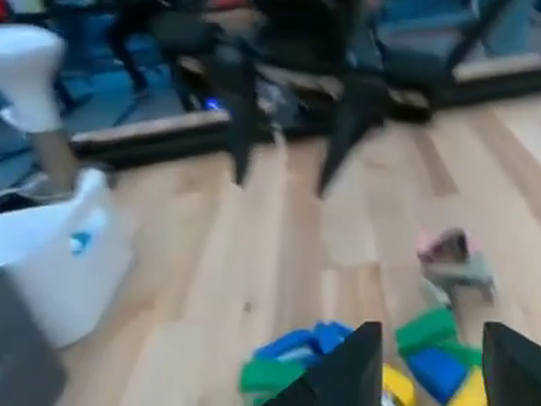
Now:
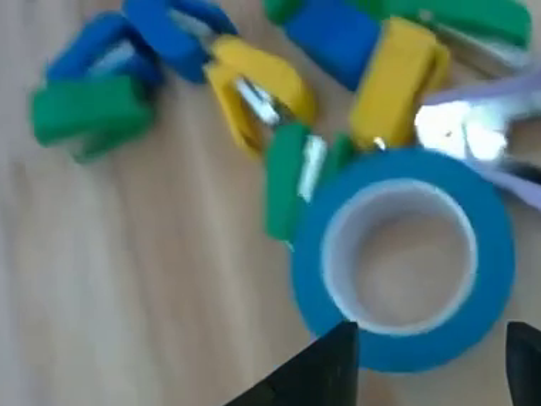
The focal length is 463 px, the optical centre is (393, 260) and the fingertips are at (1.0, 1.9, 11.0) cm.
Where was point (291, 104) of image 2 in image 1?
[406, 402]
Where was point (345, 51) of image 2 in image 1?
[445, 380]
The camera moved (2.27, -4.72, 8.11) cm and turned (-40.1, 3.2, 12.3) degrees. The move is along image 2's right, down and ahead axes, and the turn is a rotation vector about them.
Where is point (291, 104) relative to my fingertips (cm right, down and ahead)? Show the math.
Same point in image 1: (406, 402)
Lens distortion: small
Corrected for the turn = (406, 402) rotated by (40.1, -3.2, -12.3) degrees = (373, 62)
Disparity in x = 373 - 291 = 82 px
Pixels from centre = 373 - 393 = -20 px
Depth = (focal length × move right - pixels from centre × move ahead) / disparity = (463 × 2.27 - (-20) × 8.11) / 82 = (1051.01 - (-162.2)) / 82 = 1213.21 / 82 = 14.8 cm
Right of the camera = (x - centre x) × depth / focal length = (291 - 393) × 14.8 / 463 = -3.3 cm
Down from the camera = (y - centre y) × depth / focal length = (104 - 260) × 14.8 / 463 = -5.0 cm
From the fingertips = (right, down, depth) - fingertips = (-3.3, -5.0, 14.8) - (1.0, 1.9, 11.0) = (-4.3, -6.9, 3.8) cm
Between the fingers? no
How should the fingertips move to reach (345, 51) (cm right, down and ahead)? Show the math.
Same point in image 1: (445, 380)
Lens distortion: small
Corrected for the turn = (445, 380) rotated by (40.1, -3.2, -12.3) degrees = (409, 29)
Disparity in x = 409 - 345 = 64 px
Pixels from centre = 409 - 393 = 16 px
Depth = (focal length × move right - pixels from centre × move ahead) / disparity = (463 × 2.27 - 16 × 8.11) / 64 = (1051.01 - 129.76) / 64 = 921.25 / 64 = 14.4 cm
Right of the camera = (x - centre x) × depth / focal length = (345 - 393) × 14.4 / 463 = -1.5 cm
Down from the camera = (y - centre y) × depth / focal length = (51 - 260) × 14.4 / 463 = -6.5 cm
From the fingertips = (right, down, depth) - fingertips = (-1.5, -6.5, 14.4) - (1.0, 1.9, 11.0) = (-2.5, -8.4, 3.4) cm
Between the fingers? no
